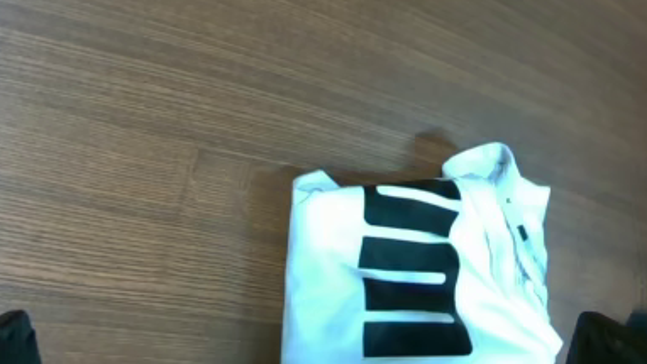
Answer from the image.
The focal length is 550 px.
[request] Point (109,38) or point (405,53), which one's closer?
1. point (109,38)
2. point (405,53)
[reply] 1
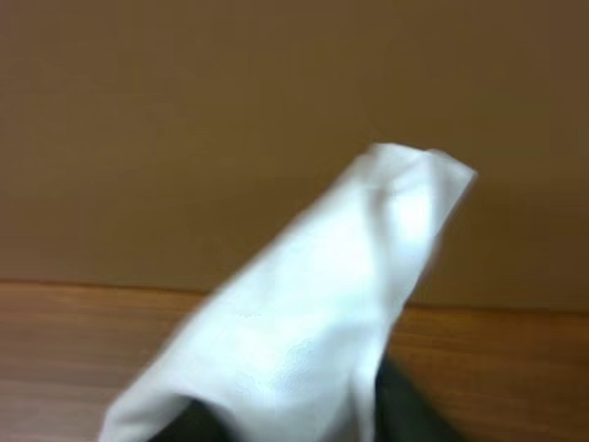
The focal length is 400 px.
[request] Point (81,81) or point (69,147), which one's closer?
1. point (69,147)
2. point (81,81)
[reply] 2
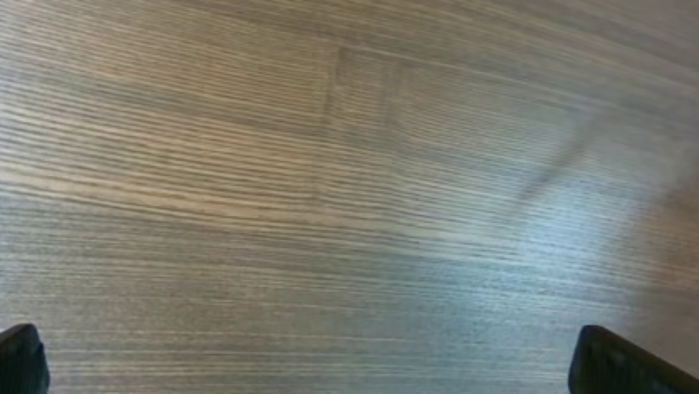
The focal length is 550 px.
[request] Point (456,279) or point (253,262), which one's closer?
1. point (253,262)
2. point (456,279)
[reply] 1
